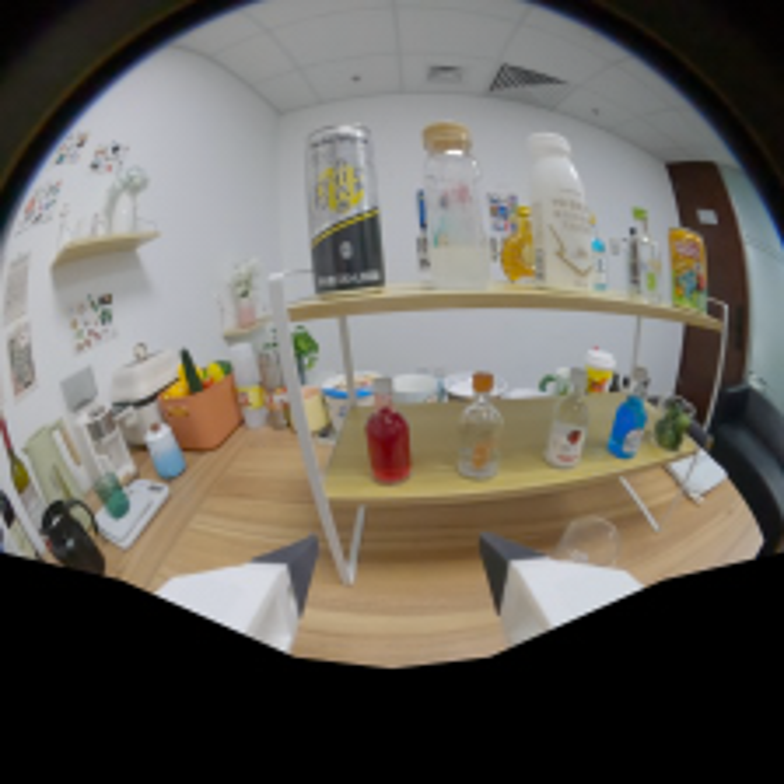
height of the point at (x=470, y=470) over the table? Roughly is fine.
Roughly 17 cm
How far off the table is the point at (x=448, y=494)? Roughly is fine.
Roughly 16 cm
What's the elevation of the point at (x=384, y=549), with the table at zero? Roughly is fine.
Roughly 0 cm
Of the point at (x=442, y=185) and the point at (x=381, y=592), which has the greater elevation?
The point at (x=442, y=185)
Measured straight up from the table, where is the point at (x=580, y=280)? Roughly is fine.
Roughly 34 cm
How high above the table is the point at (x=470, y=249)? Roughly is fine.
Roughly 36 cm
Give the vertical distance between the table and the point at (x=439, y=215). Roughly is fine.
Roughly 38 cm
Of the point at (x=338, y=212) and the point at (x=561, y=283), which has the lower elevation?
The point at (x=561, y=283)
